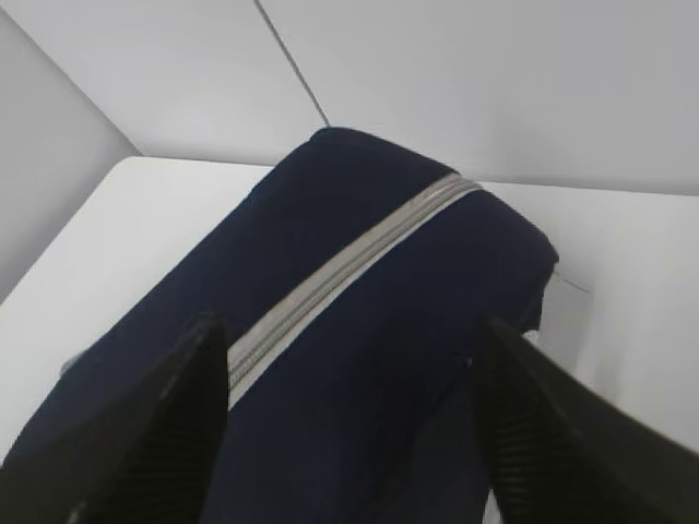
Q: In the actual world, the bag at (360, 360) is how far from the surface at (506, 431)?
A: roughly 7.8 centimeters
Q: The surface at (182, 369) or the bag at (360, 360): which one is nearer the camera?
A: the surface at (182, 369)
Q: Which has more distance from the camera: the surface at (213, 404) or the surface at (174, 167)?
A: the surface at (174, 167)
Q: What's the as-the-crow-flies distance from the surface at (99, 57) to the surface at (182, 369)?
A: roughly 65.3 centimeters
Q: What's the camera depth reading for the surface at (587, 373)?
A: roughly 33.9 centimeters
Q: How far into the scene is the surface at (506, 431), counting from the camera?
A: roughly 9.8 centimeters
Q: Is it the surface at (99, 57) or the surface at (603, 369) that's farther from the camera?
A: the surface at (99, 57)
